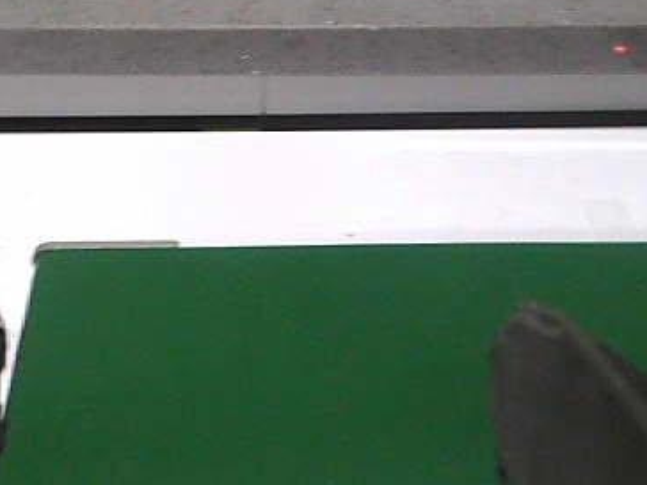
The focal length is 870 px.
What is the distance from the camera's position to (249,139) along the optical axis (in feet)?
2.086

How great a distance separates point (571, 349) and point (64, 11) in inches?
21.16

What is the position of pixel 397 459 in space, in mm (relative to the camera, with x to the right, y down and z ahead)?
(32, 95, 400)

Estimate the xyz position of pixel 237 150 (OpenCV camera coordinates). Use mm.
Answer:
(-63, -67, 628)

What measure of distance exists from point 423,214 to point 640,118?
0.201 meters

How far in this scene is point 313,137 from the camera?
0.641 m

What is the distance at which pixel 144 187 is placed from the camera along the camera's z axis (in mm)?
596

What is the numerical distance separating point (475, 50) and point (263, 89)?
0.150 metres

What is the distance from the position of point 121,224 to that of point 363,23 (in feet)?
0.688

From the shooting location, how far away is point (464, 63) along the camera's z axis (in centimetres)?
60.7

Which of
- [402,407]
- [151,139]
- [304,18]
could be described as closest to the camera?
[402,407]

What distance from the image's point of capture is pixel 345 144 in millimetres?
636

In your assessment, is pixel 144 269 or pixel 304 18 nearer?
pixel 144 269

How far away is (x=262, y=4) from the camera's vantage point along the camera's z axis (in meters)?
0.586

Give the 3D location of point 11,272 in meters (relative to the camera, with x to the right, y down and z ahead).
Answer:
(-0.196, 0.019, 0.541)

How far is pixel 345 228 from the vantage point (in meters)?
0.581

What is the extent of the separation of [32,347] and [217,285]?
0.097 m

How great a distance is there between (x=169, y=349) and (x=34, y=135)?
0.896 feet

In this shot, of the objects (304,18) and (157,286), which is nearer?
(157,286)

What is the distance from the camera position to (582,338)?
0.332 feet

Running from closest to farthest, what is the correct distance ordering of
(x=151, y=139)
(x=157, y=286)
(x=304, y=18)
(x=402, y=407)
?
1. (x=402, y=407)
2. (x=157, y=286)
3. (x=304, y=18)
4. (x=151, y=139)

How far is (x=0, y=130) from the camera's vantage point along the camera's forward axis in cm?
62.9
